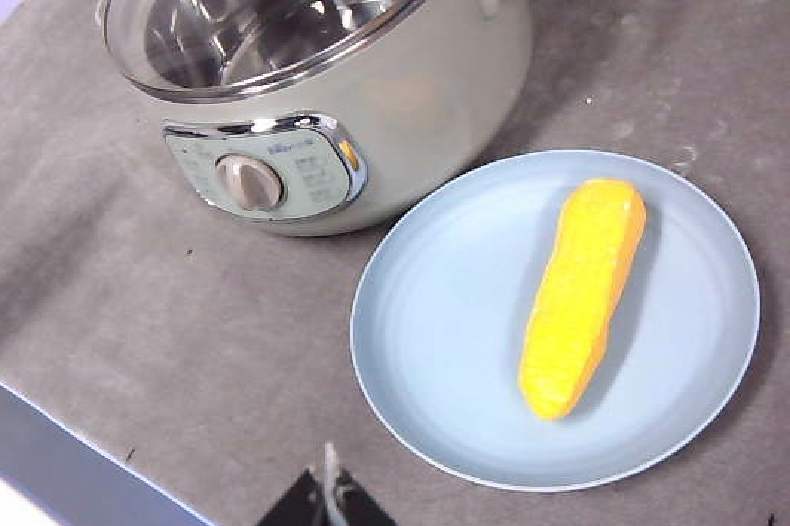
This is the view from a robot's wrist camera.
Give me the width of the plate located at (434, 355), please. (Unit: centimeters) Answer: Just about 19.7cm.
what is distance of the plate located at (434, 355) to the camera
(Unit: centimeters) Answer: Around 37.4cm.
